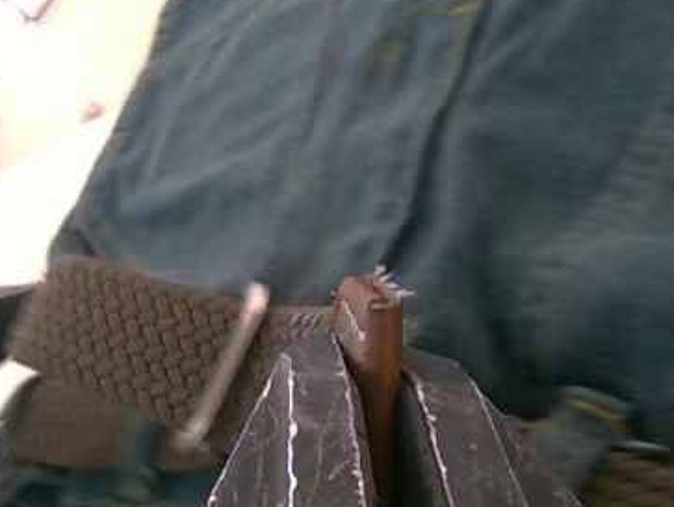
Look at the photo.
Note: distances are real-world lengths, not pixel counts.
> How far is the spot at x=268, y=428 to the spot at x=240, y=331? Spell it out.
eighty-one millimetres
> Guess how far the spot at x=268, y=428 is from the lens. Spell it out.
seventy-two millimetres
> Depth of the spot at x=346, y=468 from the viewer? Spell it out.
sixty-five millimetres
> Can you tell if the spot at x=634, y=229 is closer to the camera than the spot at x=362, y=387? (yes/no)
no
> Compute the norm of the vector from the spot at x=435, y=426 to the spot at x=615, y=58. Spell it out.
one hundred forty-one millimetres
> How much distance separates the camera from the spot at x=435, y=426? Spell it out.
seventy-three millimetres
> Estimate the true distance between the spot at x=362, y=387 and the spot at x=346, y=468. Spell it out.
seventeen millimetres
